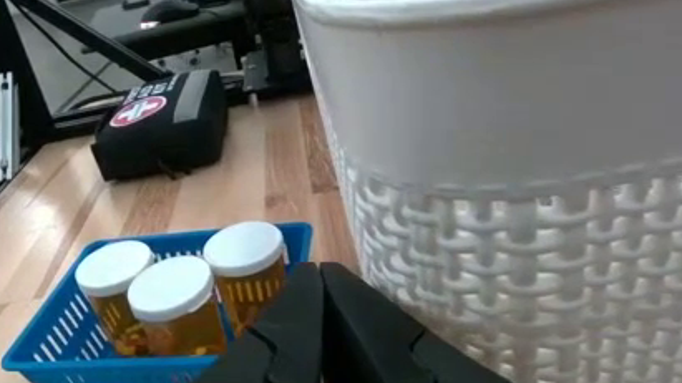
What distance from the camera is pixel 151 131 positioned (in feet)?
1.76

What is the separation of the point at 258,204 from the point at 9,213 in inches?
11.40

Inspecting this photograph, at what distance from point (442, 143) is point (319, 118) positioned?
576mm

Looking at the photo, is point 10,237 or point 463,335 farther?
point 10,237

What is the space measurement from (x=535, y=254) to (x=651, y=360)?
30 mm

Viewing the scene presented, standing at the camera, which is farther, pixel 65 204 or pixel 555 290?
pixel 65 204

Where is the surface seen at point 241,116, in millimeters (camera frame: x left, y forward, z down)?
(131, 688, -96)

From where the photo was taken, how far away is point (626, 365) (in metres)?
0.09

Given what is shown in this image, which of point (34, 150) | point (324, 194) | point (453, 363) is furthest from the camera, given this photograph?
point (34, 150)

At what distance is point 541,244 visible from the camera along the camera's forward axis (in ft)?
0.25

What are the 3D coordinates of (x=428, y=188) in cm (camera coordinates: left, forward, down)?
(-1.1, 7.5, 0.0)

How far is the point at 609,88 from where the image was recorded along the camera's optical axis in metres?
0.07

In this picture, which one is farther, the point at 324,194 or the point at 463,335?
the point at 324,194

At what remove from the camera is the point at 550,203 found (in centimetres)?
7.3

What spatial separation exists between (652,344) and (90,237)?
1.545 ft

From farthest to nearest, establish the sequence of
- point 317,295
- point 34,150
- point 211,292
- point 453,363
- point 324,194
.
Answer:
point 34,150 → point 324,194 → point 211,292 → point 317,295 → point 453,363

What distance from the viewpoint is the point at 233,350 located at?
2.62 inches

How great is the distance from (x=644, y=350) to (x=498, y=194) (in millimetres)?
38

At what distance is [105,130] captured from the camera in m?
0.56

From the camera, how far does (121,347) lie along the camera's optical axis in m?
0.31

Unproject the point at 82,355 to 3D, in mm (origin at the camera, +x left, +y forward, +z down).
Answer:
(155, 303, 98)

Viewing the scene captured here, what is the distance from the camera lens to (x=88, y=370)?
0.24m
